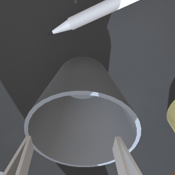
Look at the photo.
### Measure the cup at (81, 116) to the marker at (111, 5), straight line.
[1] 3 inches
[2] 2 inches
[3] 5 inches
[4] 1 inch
3

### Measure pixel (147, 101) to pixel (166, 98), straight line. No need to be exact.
1 inch.

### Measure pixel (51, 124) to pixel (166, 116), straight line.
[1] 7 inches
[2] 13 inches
1

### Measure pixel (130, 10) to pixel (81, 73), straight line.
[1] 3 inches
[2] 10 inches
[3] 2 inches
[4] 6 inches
1

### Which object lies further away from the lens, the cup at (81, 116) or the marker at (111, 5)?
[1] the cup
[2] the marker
1

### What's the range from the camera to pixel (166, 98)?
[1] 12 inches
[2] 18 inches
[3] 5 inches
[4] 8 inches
4

